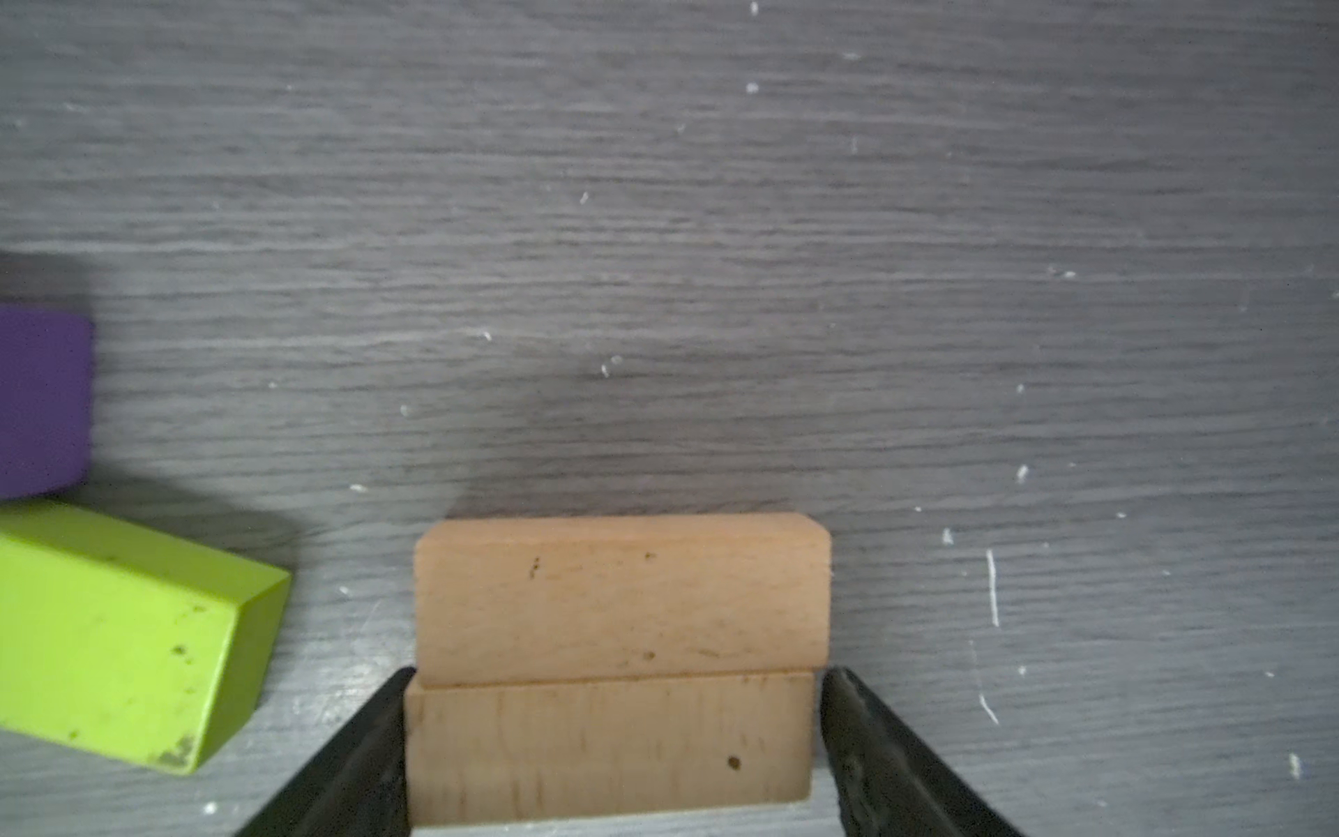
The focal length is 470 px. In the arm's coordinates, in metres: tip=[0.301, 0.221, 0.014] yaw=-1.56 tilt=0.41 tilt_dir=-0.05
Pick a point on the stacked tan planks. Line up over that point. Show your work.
Stacked tan planks: at (623, 602)
Where the gripper would land: (637, 688)
Gap right in the image ≈ -0.003 m
Gap up in the image ≈ 0.020 m
Image right, in the arm's axes = (cos(yaw), sin(yaw)) = (cos(-1.56), sin(-1.56)) = (0.011, -1.000)
Image up, in the arm's axes = (-sin(yaw), cos(yaw)) = (1.000, 0.011)
Move = gap right · image right + gap up · image up = -0.003 · (0.011, -1.000) + 0.020 · (1.000, 0.011) = (0.020, 0.003) m
New position = tip + move = (0.301, 0.221) + (0.020, 0.003) = (0.321, 0.224) m
Distance to move = √(0.020² + 0.003²) = 0.02022 m
Lined up before moving (within 0.02 m)? 0.02022 ≥ 0.02, so no
